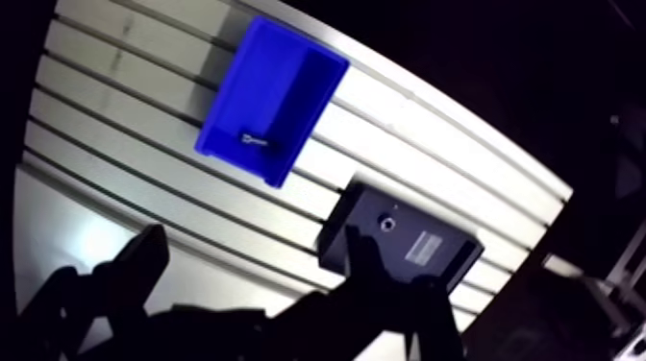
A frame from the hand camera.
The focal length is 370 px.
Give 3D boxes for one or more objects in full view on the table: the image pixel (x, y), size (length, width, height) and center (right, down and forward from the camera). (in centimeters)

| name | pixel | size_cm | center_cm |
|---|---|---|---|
| blue plastic bin | [279, 83] | [16.1, 10.8, 6.6] | [-6.1, -8.5, 39.0] |

